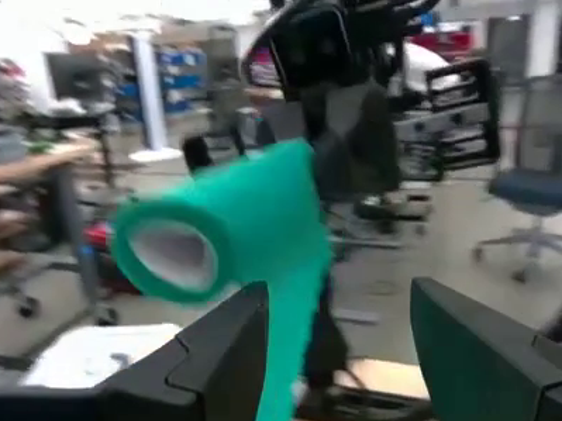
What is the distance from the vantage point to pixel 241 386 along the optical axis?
0.073m

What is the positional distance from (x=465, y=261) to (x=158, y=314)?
195.9 centimetres

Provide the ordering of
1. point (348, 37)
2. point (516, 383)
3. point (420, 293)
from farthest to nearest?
point (348, 37) > point (420, 293) > point (516, 383)

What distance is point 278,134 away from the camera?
266 millimetres

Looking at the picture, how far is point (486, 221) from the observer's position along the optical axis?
3.591 m

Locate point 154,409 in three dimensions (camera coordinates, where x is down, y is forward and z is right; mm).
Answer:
(18, 40, -11)

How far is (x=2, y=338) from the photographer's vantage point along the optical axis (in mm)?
2408

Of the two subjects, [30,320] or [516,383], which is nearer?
[516,383]

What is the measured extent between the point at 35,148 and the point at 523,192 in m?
2.304

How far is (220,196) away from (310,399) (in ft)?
2.209

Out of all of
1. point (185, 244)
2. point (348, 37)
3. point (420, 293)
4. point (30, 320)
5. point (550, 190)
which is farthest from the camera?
point (30, 320)

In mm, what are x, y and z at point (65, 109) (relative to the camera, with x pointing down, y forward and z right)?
(-799, 3671, -1696)

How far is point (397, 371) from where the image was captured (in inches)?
32.05

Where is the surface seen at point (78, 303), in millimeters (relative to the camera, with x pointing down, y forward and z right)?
(550, 2723, -1195)

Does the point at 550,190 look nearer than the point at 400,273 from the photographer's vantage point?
Yes

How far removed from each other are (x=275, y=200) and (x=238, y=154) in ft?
0.359

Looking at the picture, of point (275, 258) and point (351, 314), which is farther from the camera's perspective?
point (351, 314)

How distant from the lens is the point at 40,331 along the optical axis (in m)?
2.447

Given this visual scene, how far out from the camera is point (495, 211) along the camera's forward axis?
12.162 ft

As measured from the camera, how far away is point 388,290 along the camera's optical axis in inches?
104.37

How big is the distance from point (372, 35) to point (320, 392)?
0.613 m

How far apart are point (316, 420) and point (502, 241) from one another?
9.284 feet

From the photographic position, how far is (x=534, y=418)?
5.8cm
